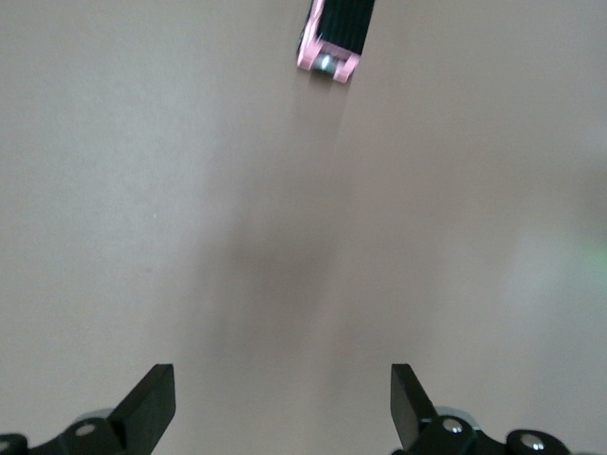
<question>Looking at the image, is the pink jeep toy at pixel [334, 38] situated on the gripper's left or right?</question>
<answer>right</answer>
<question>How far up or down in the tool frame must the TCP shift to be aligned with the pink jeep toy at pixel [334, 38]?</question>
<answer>202 mm up</answer>
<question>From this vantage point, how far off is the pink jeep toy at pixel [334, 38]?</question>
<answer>around 286 mm</answer>
